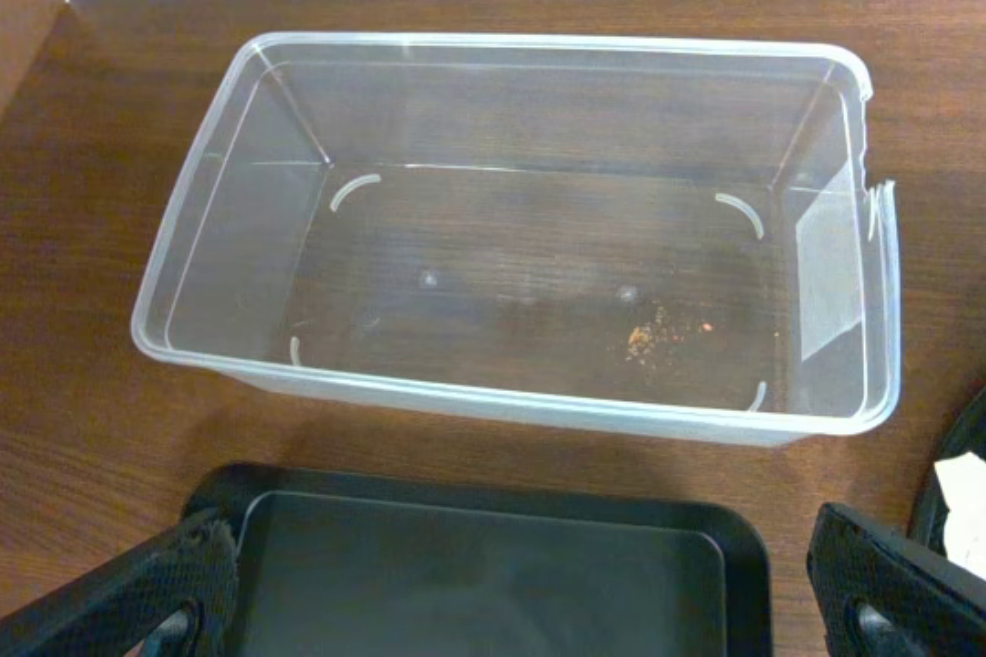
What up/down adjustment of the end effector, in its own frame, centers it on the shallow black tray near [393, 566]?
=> Down by 6.6 inches.
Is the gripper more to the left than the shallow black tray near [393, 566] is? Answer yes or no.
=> No.
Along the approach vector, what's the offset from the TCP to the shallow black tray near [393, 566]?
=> Around 5.7 inches.
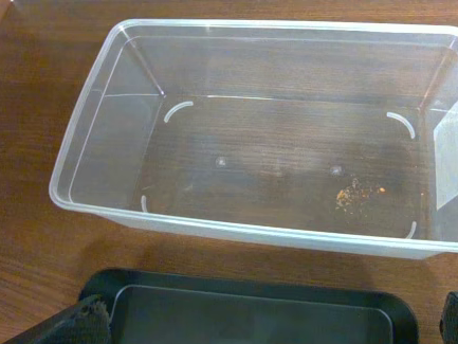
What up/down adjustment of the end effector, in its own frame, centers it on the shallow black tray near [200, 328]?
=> Down by 6.6 inches.
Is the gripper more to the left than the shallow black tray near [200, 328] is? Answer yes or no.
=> No.
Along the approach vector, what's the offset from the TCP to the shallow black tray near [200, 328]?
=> Around 5.8 inches.
